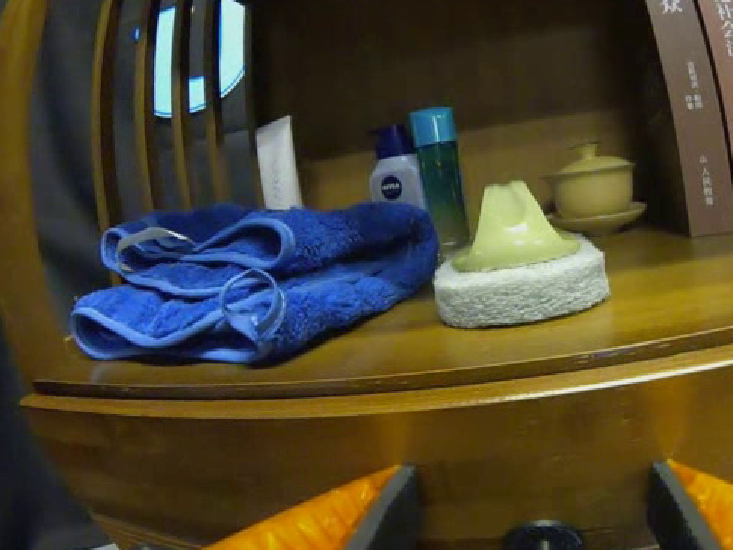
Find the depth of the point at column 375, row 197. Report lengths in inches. It's 18.5 inches away.
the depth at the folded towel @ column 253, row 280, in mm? 218 millimeters or so.
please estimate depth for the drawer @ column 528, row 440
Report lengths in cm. Somewhere near 12.5 centimeters.
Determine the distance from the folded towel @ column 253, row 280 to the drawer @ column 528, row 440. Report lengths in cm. Around 14.1 centimeters.
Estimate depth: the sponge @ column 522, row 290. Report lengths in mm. Maybe 177 millimeters.
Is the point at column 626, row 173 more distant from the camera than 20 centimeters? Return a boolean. true
